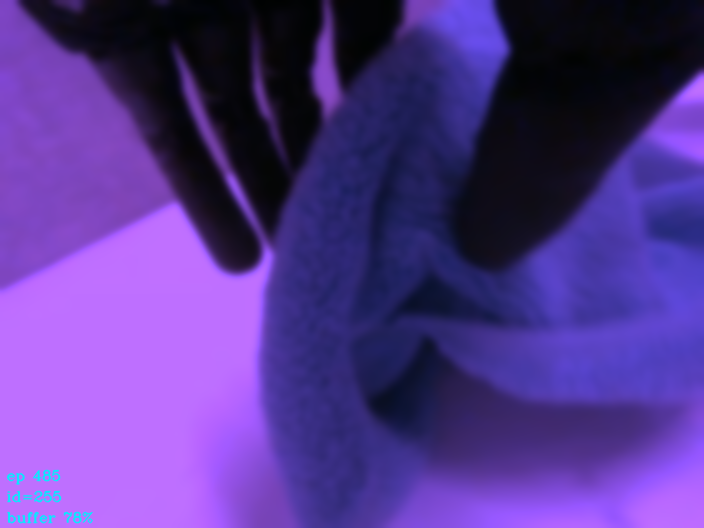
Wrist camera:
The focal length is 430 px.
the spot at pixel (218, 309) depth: 44 cm
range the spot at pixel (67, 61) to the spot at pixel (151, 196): 20 cm
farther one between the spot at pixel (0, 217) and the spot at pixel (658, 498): the spot at pixel (0, 217)
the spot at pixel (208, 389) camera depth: 36 cm
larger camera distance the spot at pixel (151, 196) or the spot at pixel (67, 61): the spot at pixel (151, 196)
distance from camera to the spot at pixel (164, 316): 45 cm
